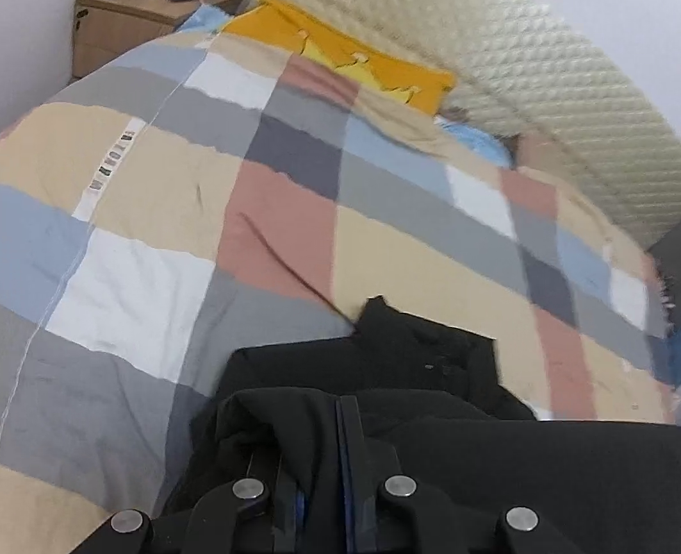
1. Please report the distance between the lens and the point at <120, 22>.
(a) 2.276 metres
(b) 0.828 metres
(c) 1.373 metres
b
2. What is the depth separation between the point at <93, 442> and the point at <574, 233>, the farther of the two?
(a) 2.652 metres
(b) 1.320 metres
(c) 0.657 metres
c
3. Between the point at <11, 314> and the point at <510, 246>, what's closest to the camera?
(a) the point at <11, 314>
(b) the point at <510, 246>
a
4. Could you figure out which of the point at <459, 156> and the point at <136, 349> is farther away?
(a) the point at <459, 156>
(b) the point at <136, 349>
a
